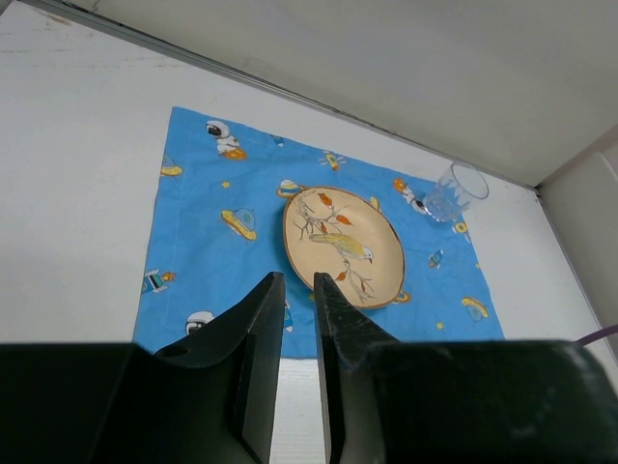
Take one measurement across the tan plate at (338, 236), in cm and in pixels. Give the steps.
Actual size ~ 19.2 cm
Edge pixels: (284, 221), (404, 270)
Size in pixels = sqrt((404 - 284)**2 + (270 - 221)**2) = 130 px
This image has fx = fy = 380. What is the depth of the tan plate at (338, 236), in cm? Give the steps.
Distance from the camera = focal length * actual size / size in pixels = 380 * 19.2 / 130 = 56.1 cm
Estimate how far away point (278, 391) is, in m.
0.407
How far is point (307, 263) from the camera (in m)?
0.502
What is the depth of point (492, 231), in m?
0.766
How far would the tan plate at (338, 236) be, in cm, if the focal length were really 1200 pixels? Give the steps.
Distance from the camera = focal length * actual size / size in pixels = 1200 * 19.2 / 130 = 177.2 cm
